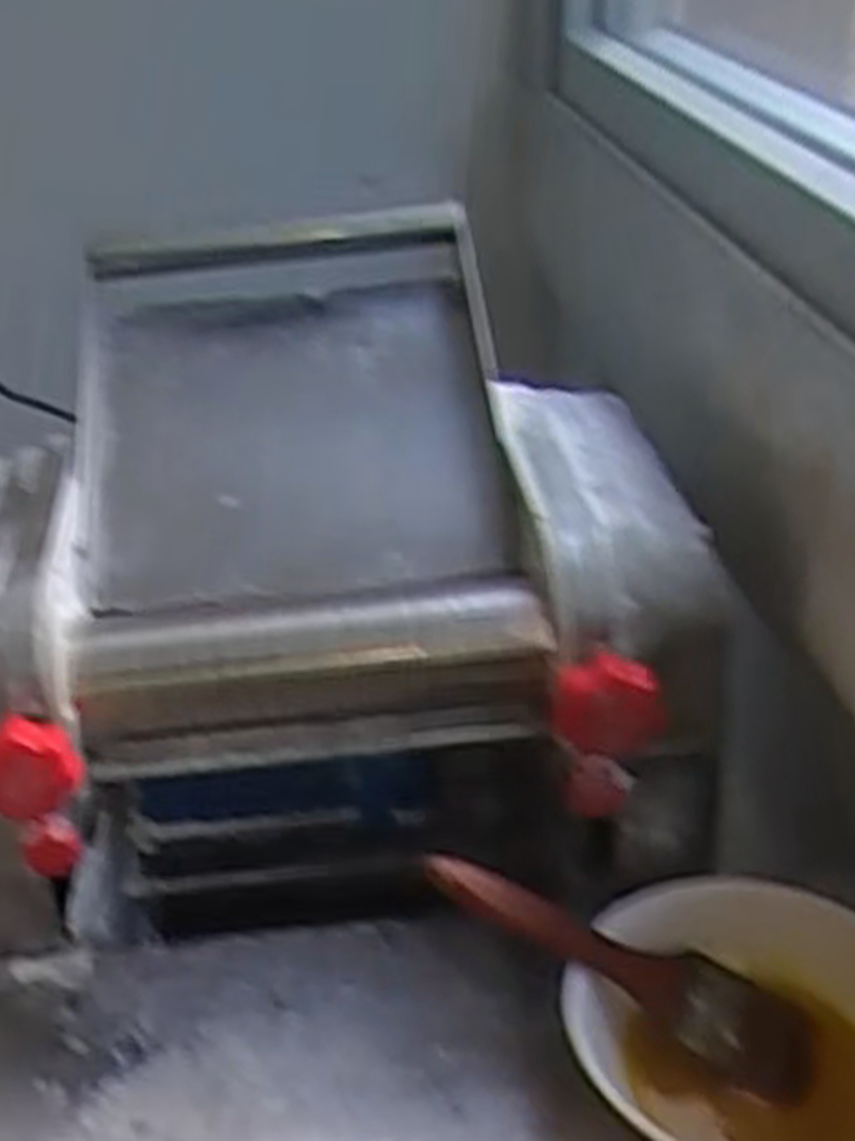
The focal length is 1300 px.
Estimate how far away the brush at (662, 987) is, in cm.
55.3
